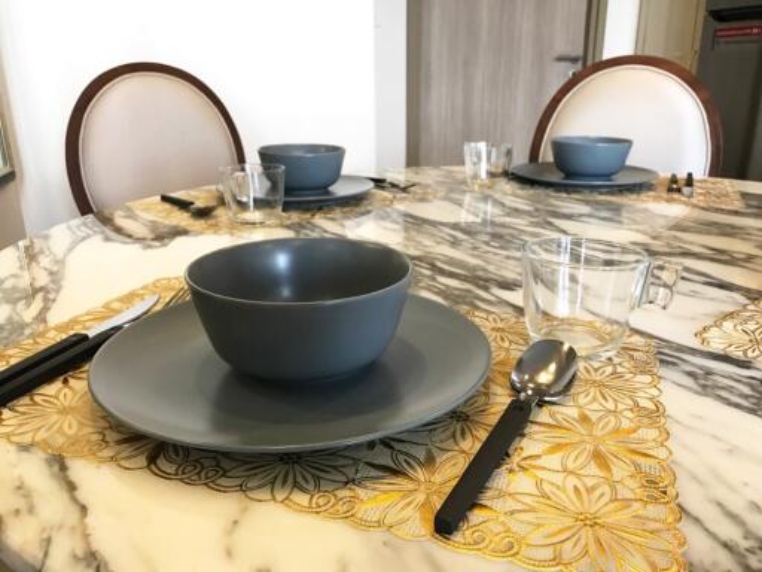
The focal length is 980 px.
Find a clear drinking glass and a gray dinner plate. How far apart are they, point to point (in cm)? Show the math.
Clear drinking glass: pixel (590, 291), depth ≈ 75.3 cm
Gray dinner plate: pixel (274, 411), depth ≈ 60.3 cm
Gap in the image plane ≈ 23.7 cm
Depth gap = 75.3 − 60.3 = 15.0 cm
Total distance = √(gap in the image plane² + depth gap²) = √(23.7² + 15.0²) = 28.0 cm
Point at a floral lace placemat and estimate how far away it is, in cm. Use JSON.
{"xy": [228, 227], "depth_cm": 113.1}
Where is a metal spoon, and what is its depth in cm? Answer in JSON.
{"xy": [532, 391], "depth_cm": 65.5}
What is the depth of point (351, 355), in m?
0.61
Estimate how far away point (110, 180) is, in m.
1.53
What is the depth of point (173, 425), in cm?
58.6
